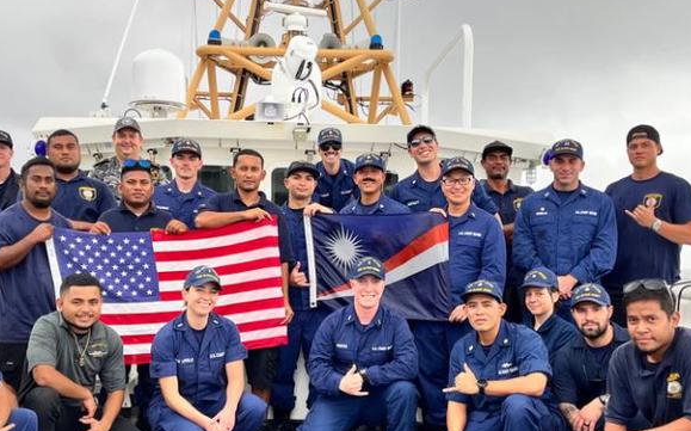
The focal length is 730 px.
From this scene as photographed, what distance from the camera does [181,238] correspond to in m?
4.89

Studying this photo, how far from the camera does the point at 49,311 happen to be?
4273 mm

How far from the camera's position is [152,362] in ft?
13.3

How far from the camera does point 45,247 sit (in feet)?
14.4

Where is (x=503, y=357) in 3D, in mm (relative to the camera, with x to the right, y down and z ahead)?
(871, 788, 4029)

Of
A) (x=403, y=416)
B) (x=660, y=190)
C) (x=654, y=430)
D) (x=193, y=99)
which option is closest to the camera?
(x=654, y=430)

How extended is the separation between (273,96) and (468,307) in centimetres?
471

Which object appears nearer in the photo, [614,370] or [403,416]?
[614,370]

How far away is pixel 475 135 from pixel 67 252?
456cm

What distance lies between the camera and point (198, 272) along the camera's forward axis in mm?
4106

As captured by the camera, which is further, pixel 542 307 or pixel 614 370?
pixel 542 307

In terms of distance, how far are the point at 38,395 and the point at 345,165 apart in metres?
3.02

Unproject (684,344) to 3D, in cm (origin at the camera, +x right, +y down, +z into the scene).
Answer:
(147, 56, 320)

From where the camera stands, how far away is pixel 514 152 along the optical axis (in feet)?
25.7

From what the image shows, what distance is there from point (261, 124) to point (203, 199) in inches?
69.6

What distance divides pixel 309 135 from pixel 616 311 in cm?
333

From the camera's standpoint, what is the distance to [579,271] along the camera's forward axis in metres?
4.65

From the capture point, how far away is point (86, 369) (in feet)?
12.6

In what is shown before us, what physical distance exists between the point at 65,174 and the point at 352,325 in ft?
7.66

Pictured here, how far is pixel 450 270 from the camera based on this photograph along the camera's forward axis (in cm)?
487

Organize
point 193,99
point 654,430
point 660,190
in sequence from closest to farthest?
point 654,430 → point 660,190 → point 193,99

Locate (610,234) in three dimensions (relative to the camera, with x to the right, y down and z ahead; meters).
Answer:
(1.68, 0.12, 4.70)

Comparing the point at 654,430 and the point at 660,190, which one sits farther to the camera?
the point at 660,190
